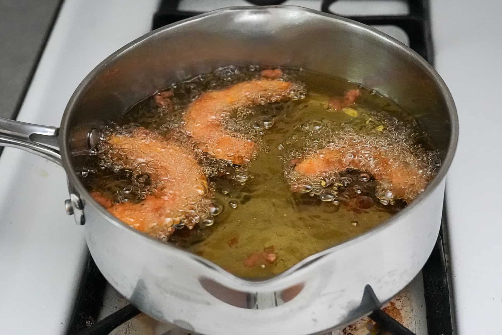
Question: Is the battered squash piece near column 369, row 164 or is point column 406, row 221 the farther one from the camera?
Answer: The battered squash piece near column 369, row 164

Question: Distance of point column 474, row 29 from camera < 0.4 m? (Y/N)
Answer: N

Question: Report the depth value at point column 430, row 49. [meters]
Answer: 0.548 m

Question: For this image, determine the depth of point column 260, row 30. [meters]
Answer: 0.506 m

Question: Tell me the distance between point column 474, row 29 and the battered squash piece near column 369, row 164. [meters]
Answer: 0.169 m

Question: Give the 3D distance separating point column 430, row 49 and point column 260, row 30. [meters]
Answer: 0.119 m

